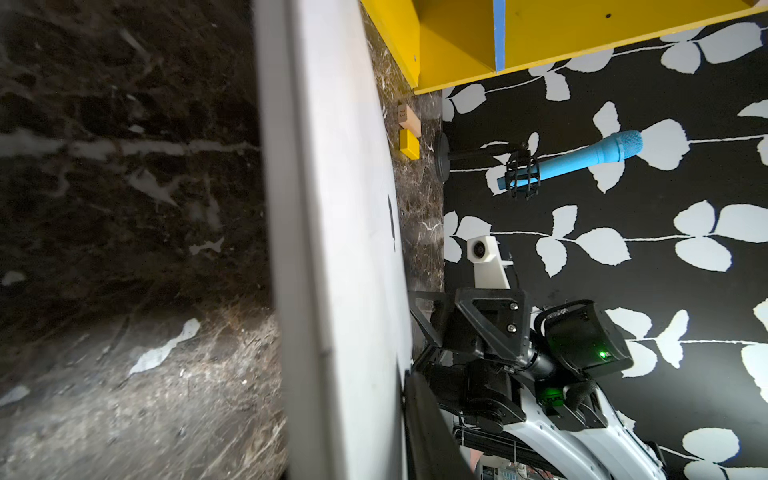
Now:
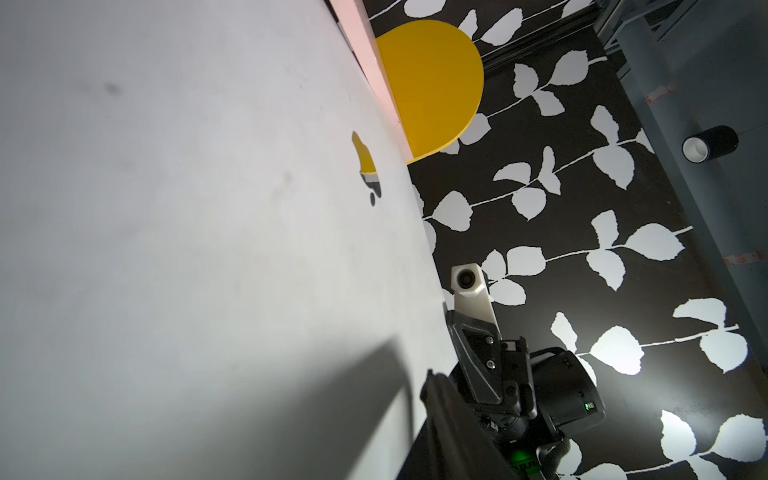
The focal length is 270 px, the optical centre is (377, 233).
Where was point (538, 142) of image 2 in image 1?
out of view
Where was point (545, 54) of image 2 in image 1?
out of view
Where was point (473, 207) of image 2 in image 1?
[693, 143]
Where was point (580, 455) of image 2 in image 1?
[739, 450]
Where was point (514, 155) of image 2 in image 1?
out of view
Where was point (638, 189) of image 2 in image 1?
out of view
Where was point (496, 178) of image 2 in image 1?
[745, 112]
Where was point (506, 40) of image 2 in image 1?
out of view
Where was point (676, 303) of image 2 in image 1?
out of view
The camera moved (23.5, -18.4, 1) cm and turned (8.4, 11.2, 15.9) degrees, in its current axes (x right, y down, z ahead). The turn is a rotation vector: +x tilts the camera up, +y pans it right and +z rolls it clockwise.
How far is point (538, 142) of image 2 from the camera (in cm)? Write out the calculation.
Match in image 1: out of view, so can't triangulate
Depth by eye ≈ 68.6 cm
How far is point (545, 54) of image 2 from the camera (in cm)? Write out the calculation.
Match in image 1: out of view, so can't triangulate
Depth by eye ≈ 69.9 cm
